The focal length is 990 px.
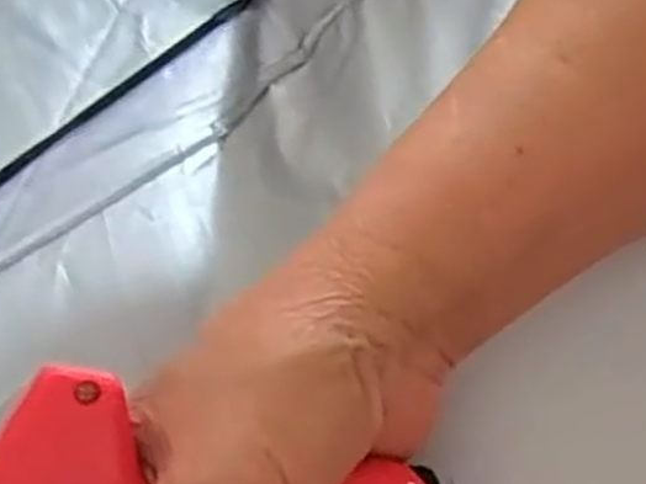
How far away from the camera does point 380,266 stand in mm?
236

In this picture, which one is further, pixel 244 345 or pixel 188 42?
pixel 188 42

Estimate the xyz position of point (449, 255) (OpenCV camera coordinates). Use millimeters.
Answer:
(31, 3, 238)

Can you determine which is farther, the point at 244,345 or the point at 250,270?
the point at 250,270

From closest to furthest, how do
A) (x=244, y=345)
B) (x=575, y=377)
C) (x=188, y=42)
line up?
(x=244, y=345), (x=575, y=377), (x=188, y=42)

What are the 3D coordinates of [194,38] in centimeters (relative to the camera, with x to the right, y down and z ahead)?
(-4.1, -6.7, 34.2)

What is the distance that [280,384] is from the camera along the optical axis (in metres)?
0.224

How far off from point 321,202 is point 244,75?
55 mm

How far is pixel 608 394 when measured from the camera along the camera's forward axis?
298mm

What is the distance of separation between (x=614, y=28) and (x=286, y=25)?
0.135 meters

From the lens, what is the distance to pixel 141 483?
231 mm

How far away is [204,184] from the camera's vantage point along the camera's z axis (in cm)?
33.3

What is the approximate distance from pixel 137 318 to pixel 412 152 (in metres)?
0.102

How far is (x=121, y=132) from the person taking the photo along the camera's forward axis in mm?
322

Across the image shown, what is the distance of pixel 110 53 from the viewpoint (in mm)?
334

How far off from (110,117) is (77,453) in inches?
5.09

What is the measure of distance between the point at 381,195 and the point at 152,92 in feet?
0.373

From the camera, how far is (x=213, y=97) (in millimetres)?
342

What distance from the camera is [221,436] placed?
0.723ft

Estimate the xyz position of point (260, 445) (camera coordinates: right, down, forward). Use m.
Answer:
(-0.014, 0.045, 0.219)

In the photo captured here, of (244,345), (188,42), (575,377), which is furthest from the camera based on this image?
(188,42)

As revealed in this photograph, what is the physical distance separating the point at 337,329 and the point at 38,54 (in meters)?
0.150
